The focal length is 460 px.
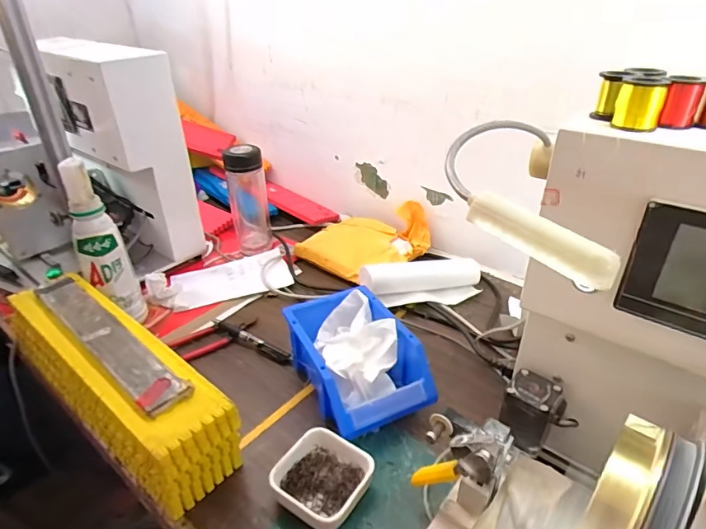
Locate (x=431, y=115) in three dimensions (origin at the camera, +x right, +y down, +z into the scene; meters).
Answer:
(0.132, -0.250, 0.771)

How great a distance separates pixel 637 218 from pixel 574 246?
0.119 m

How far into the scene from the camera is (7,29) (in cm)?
52.1

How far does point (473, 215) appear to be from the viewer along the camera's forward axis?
0.860 ft

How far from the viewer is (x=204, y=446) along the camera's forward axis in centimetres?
42.0

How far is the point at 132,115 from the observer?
0.649m

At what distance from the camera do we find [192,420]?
41.4 cm

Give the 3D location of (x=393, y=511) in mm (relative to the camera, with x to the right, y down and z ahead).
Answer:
(38, 235, 436)

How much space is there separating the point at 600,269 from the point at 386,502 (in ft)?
1.100

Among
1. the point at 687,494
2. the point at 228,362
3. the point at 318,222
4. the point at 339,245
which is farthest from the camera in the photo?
the point at 318,222

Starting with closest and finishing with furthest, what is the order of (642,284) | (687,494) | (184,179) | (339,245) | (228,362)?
(687,494)
(642,284)
(228,362)
(184,179)
(339,245)

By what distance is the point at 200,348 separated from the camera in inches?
24.85

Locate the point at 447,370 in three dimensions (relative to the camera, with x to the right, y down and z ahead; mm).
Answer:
(124, 139, 602)

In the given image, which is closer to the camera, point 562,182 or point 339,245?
point 562,182

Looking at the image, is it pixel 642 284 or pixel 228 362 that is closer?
pixel 642 284

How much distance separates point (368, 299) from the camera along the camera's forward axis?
59.5cm

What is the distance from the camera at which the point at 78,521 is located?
0.912m

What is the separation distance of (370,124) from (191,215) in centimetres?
35.9

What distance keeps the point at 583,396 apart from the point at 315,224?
23.56 inches

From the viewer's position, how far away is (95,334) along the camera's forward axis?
19.21 inches

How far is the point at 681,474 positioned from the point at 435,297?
477 millimetres

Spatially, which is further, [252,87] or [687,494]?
[252,87]

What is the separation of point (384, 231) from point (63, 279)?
0.506 meters
